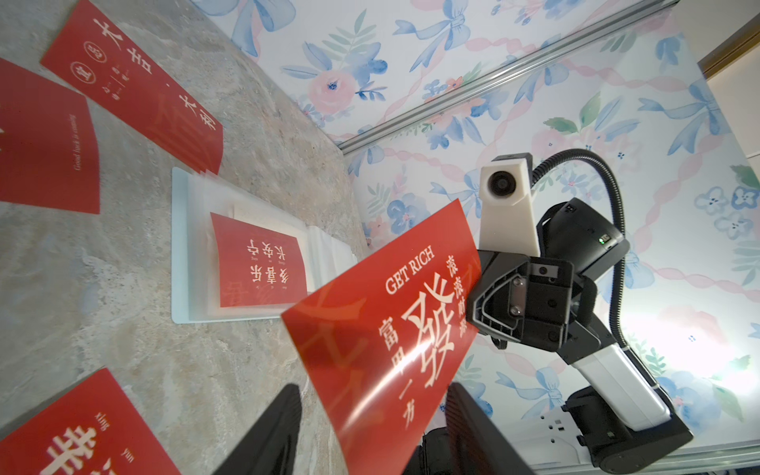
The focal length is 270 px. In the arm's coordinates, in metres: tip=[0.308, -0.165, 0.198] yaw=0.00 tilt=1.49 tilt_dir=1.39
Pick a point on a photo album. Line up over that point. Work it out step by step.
Photo album: at (180, 254)
Where the gripper would land: (356, 396)
Error right in the picture: about -0.019 m
Error up in the picture: about 0.140 m
Picture right, in the arm's axes = (cos(yaw), sin(yaw)) = (cos(0.00), sin(0.00)) = (1.000, 0.000)
Picture up, in the arm's axes = (-sin(yaw), cos(yaw)) = (0.000, 1.000)
Move = error right * picture right + error up * picture up = -0.019 * (1.000, 0.000) + 0.140 * (0.000, 1.000) = (-0.019, 0.140) m
Target = tip + move = (0.308, -0.165) + (-0.019, 0.140) = (0.289, -0.025) m
Distance to move = sqrt((-0.019)^2 + 0.140^2) = 0.141 m
Lined up before the move (within 0.02 m)? 0.141 >= 0.02, so no
